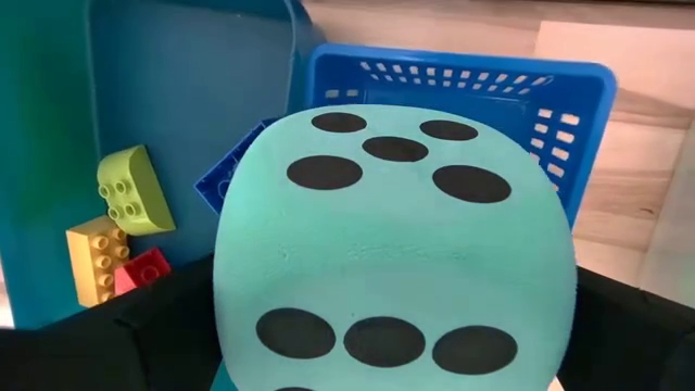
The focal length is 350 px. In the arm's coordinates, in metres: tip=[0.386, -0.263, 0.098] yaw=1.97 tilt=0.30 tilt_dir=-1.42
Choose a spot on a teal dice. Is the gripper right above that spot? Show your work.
Teal dice: at (396, 272)
Going straight down, the gripper lands at: (382, 256)
Offset right in the image ~ 0.010 m
Offset up in the image ~ 0.014 m (measured in the arm's xy plane; from this camera angle, the point appears below the landing spot)
Image right, in the arm's axes = (cos(yaw), sin(yaw)) = (cos(1.97), sin(1.97)) = (-0.389, 0.921)
Image up, in the arm's axes = (-sin(yaw), cos(yaw)) = (-0.921, -0.389)
Move = offset right * image right + offset up * image up = 0.010 * (-0.389, 0.921) + 0.014 * (-0.921, -0.389) = (-0.017, 0.004) m
Target = tip + move = (0.386, -0.263) + (-0.017, 0.004) = (0.369, -0.259) m
Distance to move = sqrt((-0.017)**2 + 0.004**2) = 0.017 m
Lined up (within 0.02 m)? 0.017 < 0.02, so yes
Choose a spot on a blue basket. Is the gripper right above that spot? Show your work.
Blue basket: at (541, 99)
Going straight down, the gripper lands at: (382, 256)
Offset right in the image ~ 0.055 m
Offset up in the image ~ 0.046 m
Image right, in the arm's axes = (cos(yaw), sin(yaw)) = (cos(1.97), sin(1.97)) = (-0.389, 0.921)
Image up, in the arm's axes = (-sin(yaw), cos(yaw)) = (-0.921, -0.389)
Move = offset right * image right + offset up * image up = 0.055 * (-0.389, 0.921) + 0.046 * (-0.921, -0.389) = (-0.064, 0.033) m
Target = tip + move = (0.386, -0.263) + (-0.064, 0.033) = (0.322, -0.230) m
Distance to move = sqrt((-0.064)**2 + 0.033**2) = 0.072 m
Lined up (within 0.02 m)? 0.072 >= 0.02, so no
